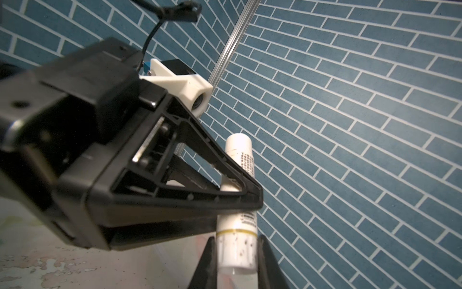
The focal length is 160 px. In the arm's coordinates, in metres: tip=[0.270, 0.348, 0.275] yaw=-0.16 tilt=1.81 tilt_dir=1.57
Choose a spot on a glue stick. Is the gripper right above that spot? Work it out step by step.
Glue stick: pixel (236, 246)
Spot straight below the gripper: (233, 244)
Gap right in the image: about -0.003 m
Gap up in the image: about -0.010 m
Image right, in the arm's axes = (cos(yaw), sin(yaw)) = (cos(-0.16), sin(-0.16)) = (0.987, -0.159)
Image up, in the arm's axes = (-sin(yaw), cos(yaw)) = (0.159, 0.987)
Move = gap right * image right + gap up * image up = -0.003 * (0.987, -0.159) + (-0.010) * (0.159, 0.987) = (-0.005, -0.009) m
New position = tip + move = (0.270, 0.348) + (-0.005, -0.009) = (0.265, 0.339) m
Distance to move = sqrt((-0.005)^2 + (-0.009)^2) = 0.010 m
Lined up (within 0.02 m)? 0.010 < 0.02, so yes
